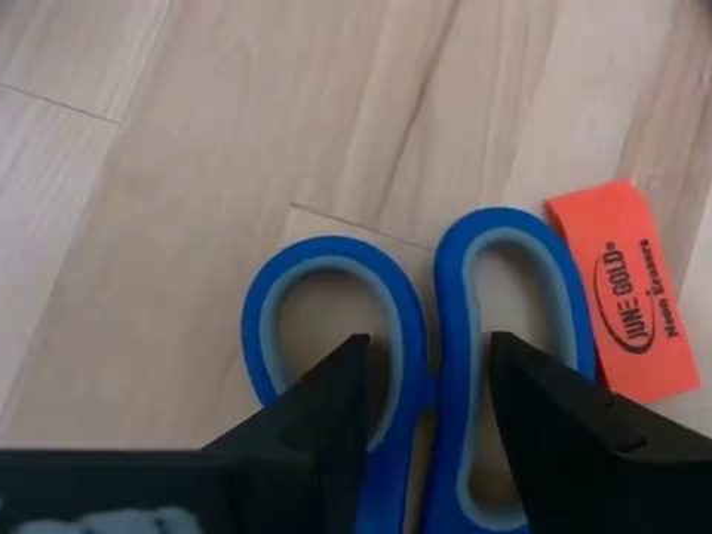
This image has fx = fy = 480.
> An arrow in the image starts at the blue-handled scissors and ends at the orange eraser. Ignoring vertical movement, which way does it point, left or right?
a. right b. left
a
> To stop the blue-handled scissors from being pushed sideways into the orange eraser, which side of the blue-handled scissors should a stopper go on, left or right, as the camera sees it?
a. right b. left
a
